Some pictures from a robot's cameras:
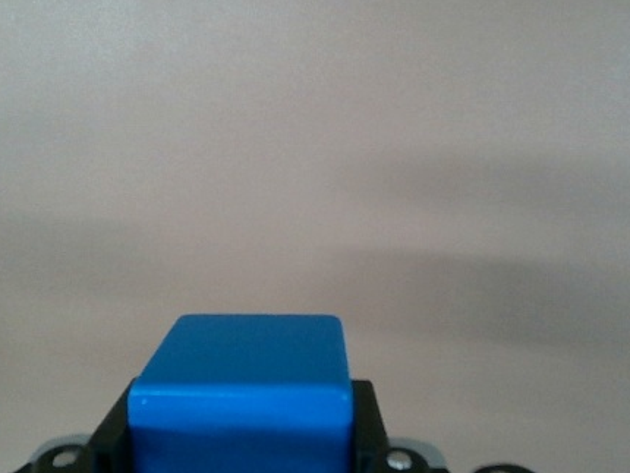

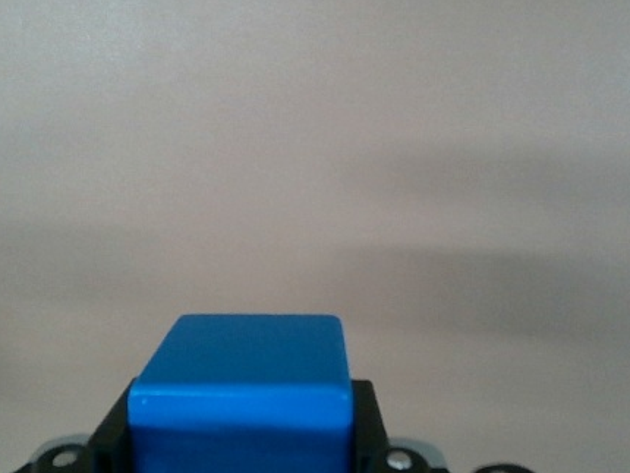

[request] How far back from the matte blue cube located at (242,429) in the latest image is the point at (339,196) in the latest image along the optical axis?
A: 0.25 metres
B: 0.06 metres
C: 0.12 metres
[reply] A
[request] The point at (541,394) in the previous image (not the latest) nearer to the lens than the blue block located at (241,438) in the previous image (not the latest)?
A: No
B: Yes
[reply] A
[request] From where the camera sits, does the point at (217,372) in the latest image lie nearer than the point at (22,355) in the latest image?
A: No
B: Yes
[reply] B
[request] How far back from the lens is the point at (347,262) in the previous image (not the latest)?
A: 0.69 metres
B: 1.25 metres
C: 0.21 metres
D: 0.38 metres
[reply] D
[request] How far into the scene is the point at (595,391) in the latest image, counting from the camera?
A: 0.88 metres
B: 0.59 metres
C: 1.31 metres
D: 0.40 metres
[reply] D
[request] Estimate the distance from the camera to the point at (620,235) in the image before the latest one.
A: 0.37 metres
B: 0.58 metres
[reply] A
